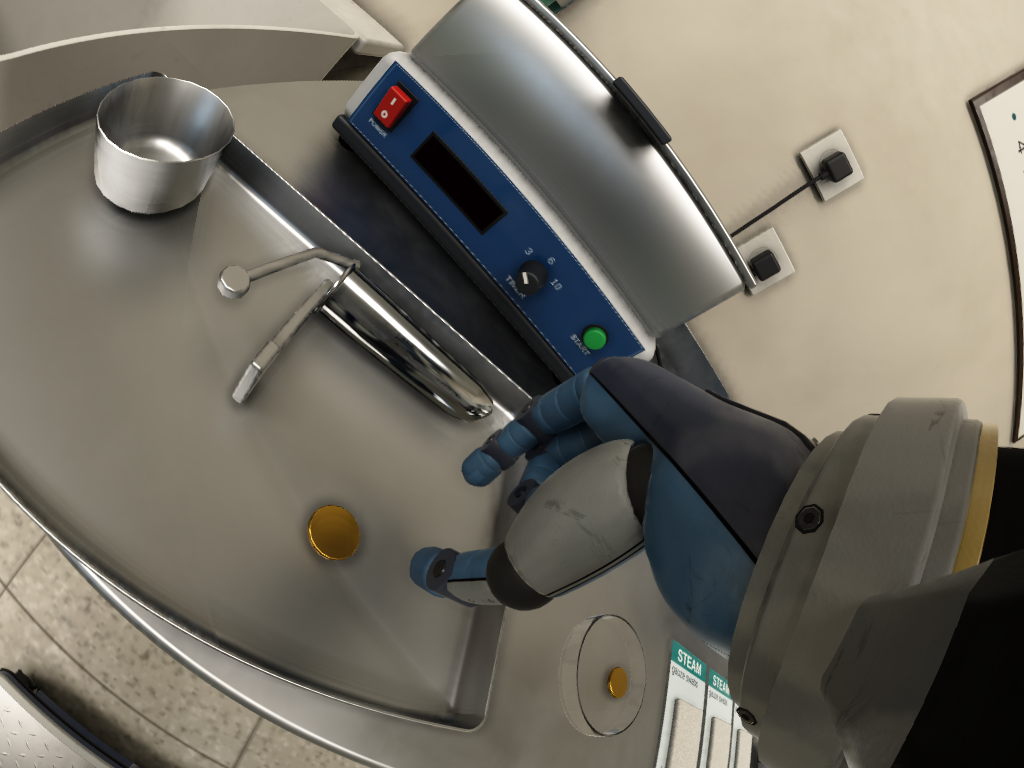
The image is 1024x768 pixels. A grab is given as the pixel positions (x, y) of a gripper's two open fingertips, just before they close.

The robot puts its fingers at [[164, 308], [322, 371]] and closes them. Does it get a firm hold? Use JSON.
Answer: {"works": true}

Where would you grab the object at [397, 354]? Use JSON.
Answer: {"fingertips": [[334, 270], [340, 371]]}

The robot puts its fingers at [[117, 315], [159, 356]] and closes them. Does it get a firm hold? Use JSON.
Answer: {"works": false, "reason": "misses"}

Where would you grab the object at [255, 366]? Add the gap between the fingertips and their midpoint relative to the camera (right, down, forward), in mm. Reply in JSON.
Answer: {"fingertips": [[221, 369], [268, 407]], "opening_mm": 26, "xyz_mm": [-109, 2, 149]}

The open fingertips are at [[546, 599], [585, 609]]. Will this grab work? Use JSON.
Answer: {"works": false, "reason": "finger_hits_object"}

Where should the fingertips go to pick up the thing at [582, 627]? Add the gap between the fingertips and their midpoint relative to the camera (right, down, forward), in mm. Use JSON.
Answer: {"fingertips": [[547, 678], [581, 684]], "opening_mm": 34, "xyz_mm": [32, 178, 207]}

